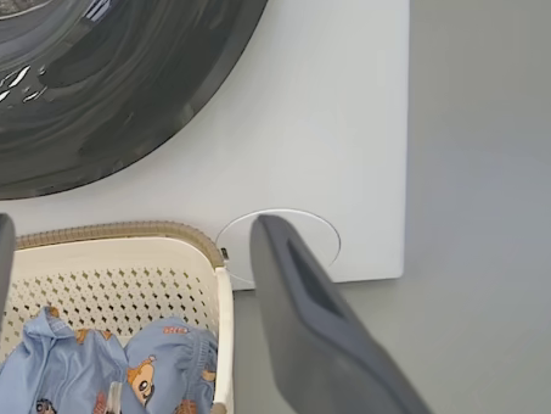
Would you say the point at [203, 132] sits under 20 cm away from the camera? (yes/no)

No

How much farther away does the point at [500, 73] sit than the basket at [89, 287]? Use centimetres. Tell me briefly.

25.6 cm behind.

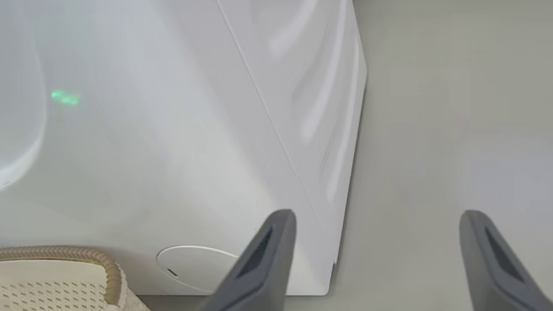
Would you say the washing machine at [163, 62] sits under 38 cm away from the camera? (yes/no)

Yes

